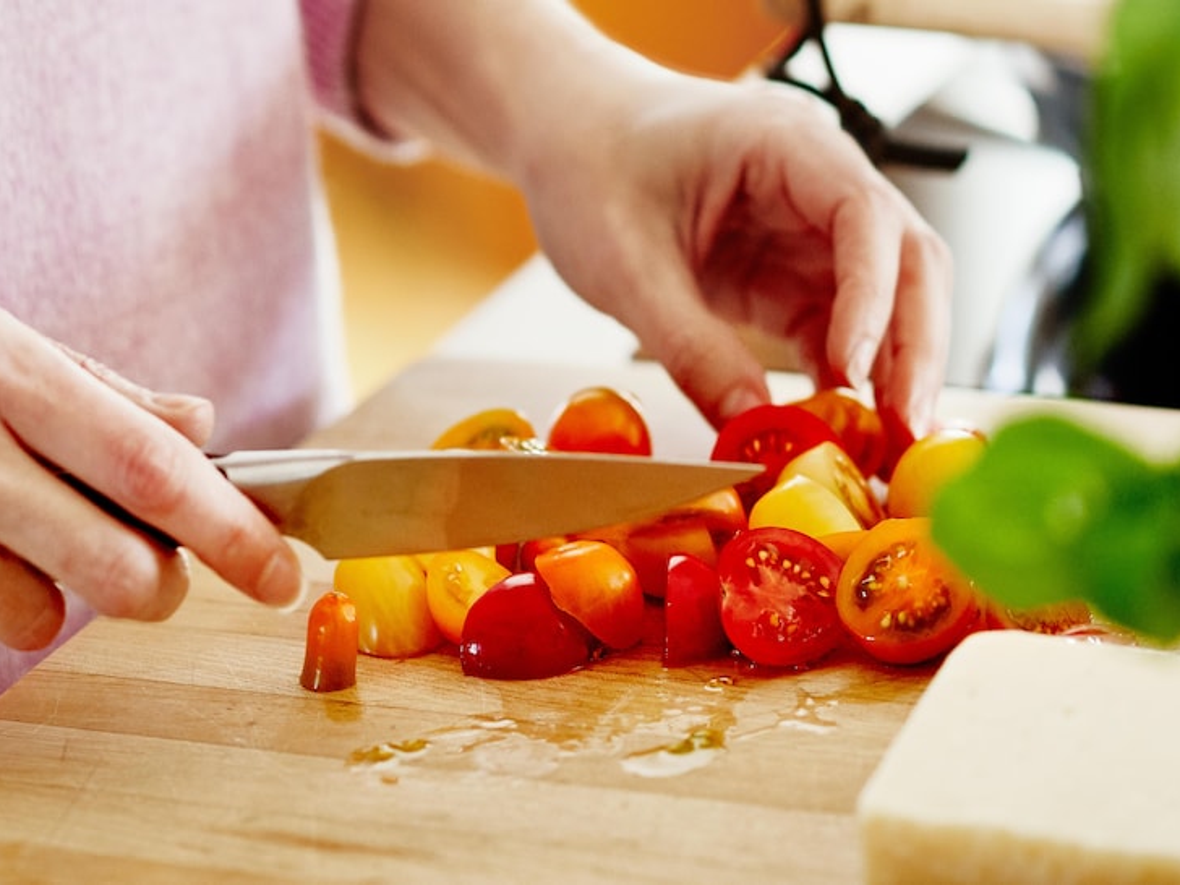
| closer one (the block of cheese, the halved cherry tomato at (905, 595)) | the block of cheese |
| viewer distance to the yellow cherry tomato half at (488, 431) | 721 mm |
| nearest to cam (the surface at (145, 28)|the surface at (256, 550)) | the surface at (256, 550) |
